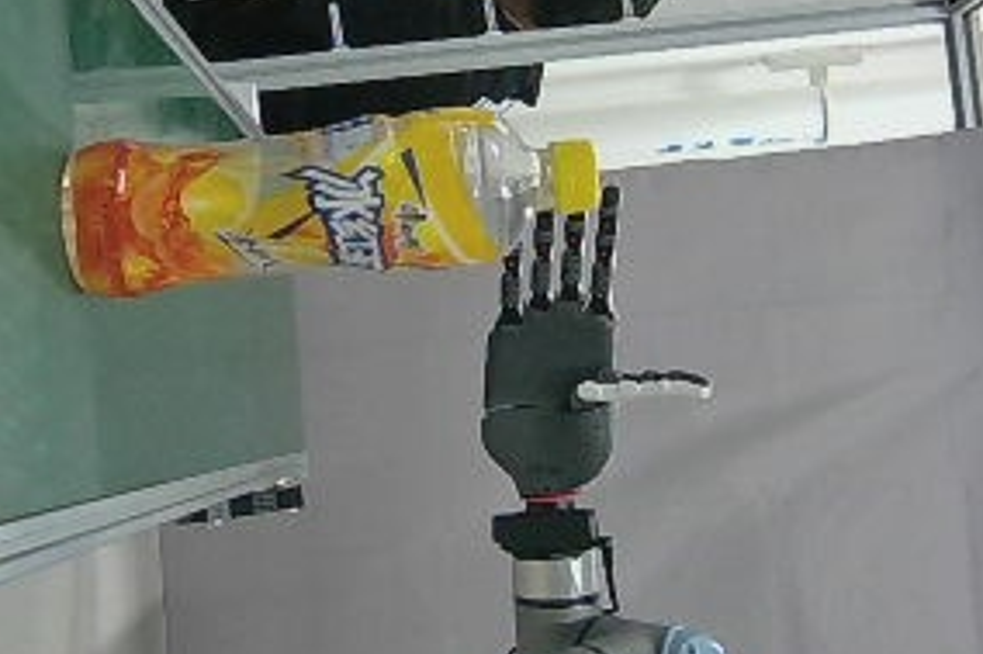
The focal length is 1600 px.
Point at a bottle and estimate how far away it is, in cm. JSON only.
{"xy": [427, 188], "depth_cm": 68.6}
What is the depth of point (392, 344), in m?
1.697
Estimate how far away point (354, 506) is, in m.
1.686
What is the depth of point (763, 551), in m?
1.668
